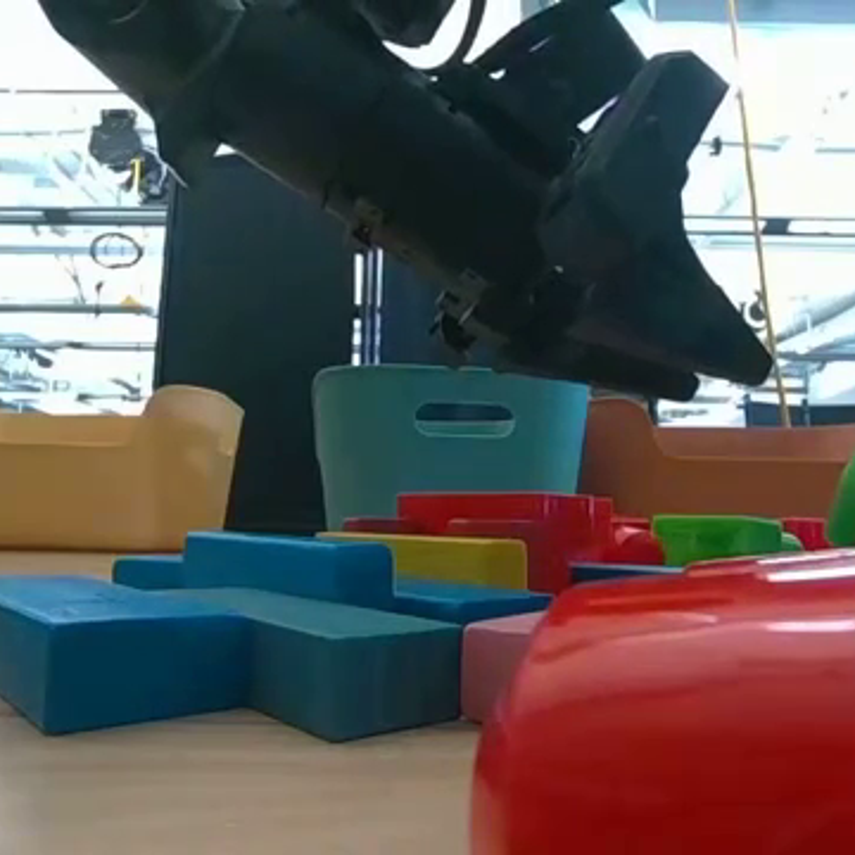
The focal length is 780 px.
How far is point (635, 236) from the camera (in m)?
0.185
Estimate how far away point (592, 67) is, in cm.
26.3
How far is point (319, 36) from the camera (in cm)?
24.5
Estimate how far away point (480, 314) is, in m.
0.305
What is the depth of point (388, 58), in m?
0.252
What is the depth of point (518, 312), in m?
0.308
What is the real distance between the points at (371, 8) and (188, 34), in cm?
6.4
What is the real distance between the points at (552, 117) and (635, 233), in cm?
8.9
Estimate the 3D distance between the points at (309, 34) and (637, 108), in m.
0.114
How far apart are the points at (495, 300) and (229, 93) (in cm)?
11.6
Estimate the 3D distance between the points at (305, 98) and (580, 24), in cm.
9.9
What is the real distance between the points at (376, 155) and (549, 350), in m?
0.103
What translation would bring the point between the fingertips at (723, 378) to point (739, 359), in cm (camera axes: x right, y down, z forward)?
-0.6, -0.5, -2.7
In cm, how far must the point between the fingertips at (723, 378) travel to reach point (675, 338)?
5.0
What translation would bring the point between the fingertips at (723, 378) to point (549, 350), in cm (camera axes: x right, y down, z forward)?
-6.0, -1.2, 1.8
